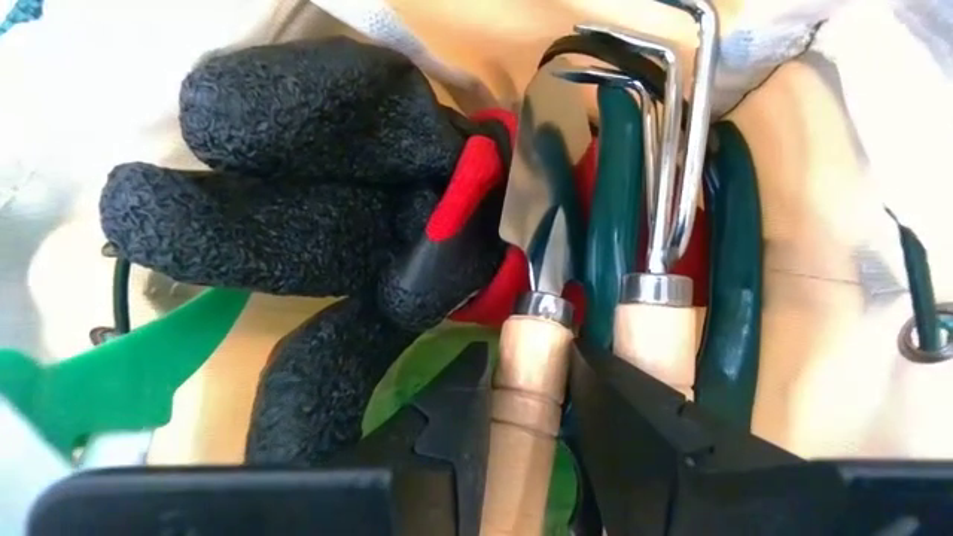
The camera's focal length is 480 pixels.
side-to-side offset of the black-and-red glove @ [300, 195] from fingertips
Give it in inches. left 1.8
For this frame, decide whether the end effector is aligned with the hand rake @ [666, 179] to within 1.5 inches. No
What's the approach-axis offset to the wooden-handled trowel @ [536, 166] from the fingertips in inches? 0.4
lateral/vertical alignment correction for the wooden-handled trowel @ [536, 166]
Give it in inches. right 0.1; up 1.6
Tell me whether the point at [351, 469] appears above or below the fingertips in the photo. Below
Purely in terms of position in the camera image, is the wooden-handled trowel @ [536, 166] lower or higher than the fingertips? Higher
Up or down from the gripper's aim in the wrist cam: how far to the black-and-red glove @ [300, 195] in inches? up 1.5
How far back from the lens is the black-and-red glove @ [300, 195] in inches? 3.8
